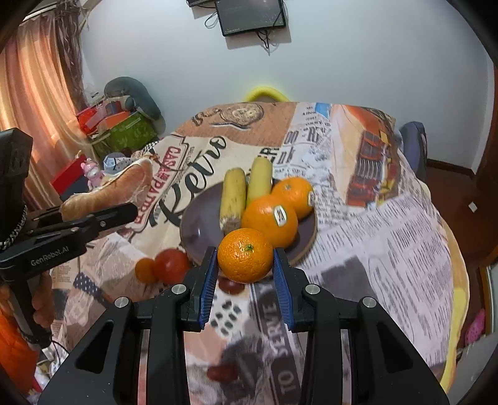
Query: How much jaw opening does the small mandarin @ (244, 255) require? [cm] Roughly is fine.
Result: About 3cm
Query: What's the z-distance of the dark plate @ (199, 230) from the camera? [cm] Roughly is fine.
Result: About 28cm
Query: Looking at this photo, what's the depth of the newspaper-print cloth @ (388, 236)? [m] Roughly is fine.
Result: About 0.21m
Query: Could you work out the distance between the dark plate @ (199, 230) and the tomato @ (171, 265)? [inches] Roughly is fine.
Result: About 3in
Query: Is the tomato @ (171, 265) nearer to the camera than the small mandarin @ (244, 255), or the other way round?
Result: The small mandarin
